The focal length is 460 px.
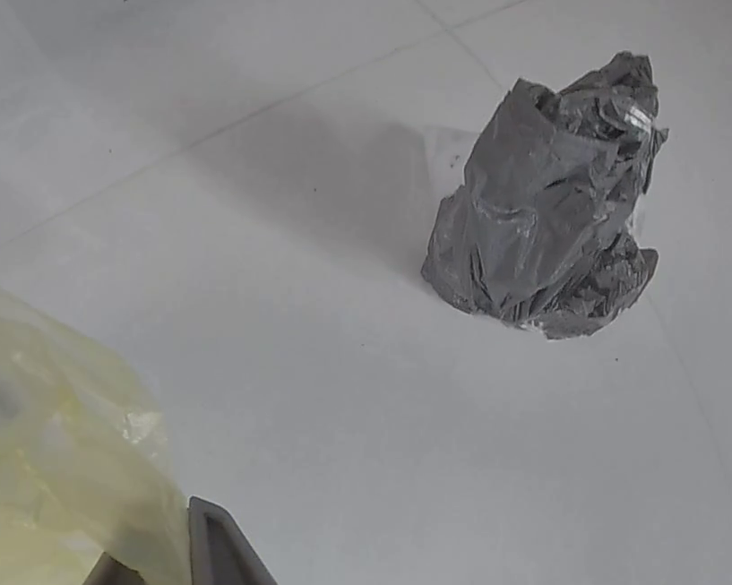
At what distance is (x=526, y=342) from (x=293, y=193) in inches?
6.61

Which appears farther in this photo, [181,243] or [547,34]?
[547,34]

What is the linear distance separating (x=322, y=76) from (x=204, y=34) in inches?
4.06

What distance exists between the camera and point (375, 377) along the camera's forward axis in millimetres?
271

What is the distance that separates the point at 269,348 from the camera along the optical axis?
0.871ft

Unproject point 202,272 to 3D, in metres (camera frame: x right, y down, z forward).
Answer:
(-0.097, -0.012, 0.270)

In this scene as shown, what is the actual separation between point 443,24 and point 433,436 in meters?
0.295

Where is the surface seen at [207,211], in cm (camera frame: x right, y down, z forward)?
(-9.8, -5.2, 28.0)

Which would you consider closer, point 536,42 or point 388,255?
point 388,255

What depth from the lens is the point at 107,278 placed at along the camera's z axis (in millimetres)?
259

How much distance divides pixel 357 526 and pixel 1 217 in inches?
12.38

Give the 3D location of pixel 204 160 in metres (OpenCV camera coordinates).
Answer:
(-0.103, -0.089, 0.289)

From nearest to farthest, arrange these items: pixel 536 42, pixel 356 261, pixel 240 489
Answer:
1. pixel 240 489
2. pixel 356 261
3. pixel 536 42

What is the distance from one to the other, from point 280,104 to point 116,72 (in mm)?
136

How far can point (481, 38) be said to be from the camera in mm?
347

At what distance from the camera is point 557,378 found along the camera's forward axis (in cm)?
28.9

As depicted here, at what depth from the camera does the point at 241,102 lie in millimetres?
304

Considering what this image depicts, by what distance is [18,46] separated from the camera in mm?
296

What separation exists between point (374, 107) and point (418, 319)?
0.147 metres

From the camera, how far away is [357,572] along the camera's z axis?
245mm

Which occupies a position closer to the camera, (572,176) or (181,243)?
(572,176)

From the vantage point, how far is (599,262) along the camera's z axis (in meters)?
0.180

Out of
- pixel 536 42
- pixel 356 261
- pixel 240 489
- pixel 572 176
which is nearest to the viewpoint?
pixel 572 176
